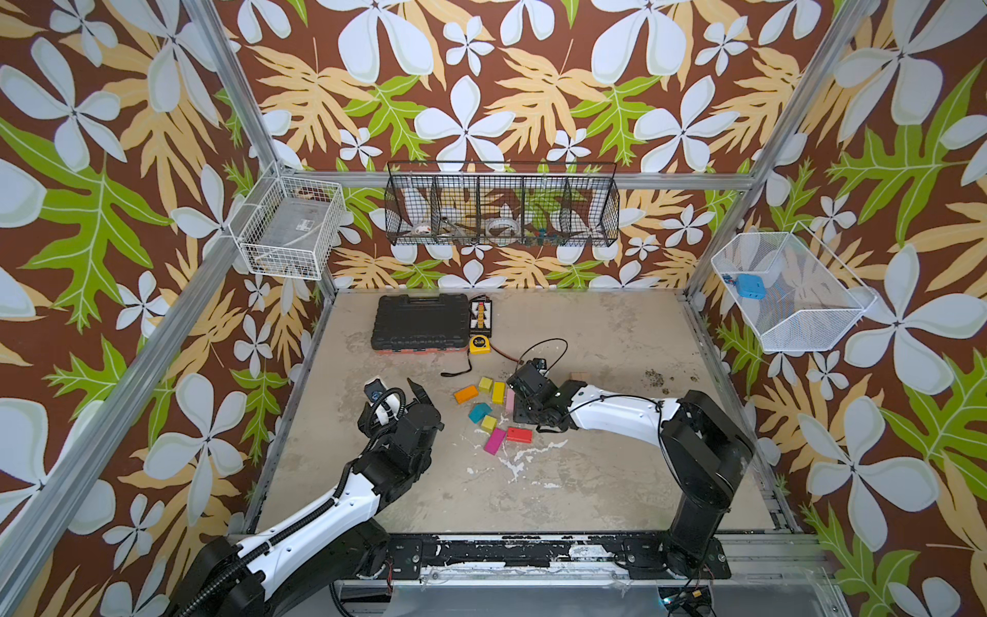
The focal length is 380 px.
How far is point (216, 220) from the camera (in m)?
0.74
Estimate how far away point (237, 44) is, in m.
0.74
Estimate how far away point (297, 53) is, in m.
0.76
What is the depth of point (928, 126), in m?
0.58
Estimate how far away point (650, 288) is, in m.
1.27
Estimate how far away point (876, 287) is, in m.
0.65
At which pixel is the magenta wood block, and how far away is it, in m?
(493, 444), 0.909 m
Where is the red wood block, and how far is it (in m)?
(521, 435), 0.922 m
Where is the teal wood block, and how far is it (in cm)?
(478, 410), 93.7 cm
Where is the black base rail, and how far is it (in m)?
(630, 556), 0.757 m
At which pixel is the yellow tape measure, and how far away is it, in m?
(479, 344), 1.068 m
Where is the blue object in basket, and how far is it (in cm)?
(752, 287), 87.4 cm
